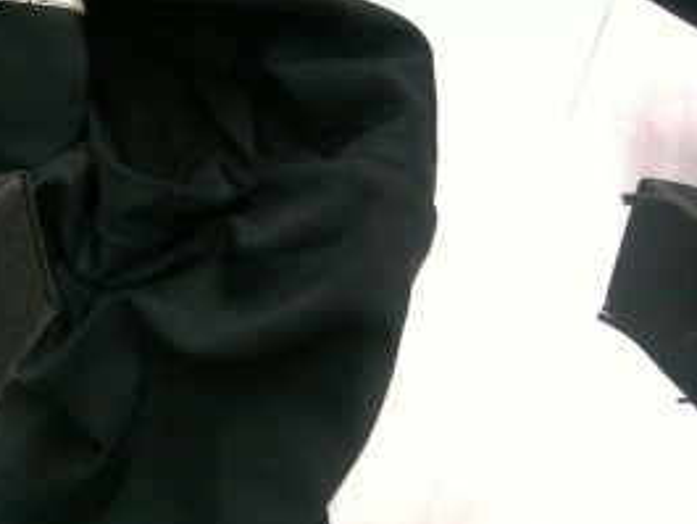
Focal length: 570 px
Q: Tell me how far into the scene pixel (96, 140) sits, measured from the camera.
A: I'd estimate 13.8 centimeters.
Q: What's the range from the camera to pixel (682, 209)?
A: Somewhere near 8.2 centimeters.
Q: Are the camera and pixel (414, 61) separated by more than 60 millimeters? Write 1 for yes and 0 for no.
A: 1
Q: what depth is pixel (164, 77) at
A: 17.2 centimeters from the camera.
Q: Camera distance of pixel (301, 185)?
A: Maybe 14.0 centimeters.
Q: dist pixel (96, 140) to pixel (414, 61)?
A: Straight line: 8.1 centimeters.
